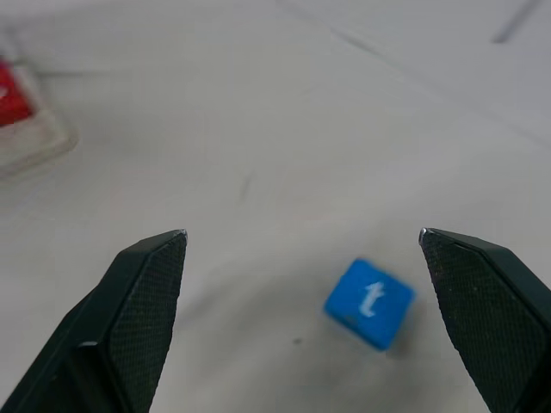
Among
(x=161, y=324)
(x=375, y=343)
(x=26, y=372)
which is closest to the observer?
(x=26, y=372)

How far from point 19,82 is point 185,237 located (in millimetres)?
239

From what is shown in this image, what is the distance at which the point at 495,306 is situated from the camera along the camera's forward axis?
68mm

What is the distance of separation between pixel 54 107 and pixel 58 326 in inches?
8.80

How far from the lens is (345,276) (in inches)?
5.64

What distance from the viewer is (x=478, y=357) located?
0.074m

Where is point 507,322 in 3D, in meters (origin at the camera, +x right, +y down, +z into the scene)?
(0.046, 0.022, 0.065)

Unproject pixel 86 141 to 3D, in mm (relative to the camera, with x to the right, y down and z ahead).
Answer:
(-117, -41, 214)

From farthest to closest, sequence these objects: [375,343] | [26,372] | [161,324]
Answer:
[375,343] > [161,324] > [26,372]

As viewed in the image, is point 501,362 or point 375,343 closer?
point 501,362

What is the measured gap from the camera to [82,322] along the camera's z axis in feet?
0.192

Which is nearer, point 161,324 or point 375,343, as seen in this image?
point 161,324

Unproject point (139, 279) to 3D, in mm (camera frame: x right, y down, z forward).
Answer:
(-26, 15, 68)

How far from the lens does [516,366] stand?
6.3cm

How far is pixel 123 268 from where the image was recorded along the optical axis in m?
0.070

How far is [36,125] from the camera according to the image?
0.722 feet

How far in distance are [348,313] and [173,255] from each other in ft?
0.253

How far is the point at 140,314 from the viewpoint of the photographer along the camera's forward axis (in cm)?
6.7

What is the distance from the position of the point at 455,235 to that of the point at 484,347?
0.096 feet

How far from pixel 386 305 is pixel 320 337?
31mm

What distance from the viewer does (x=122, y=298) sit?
0.205 feet

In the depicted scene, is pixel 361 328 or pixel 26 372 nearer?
pixel 26 372
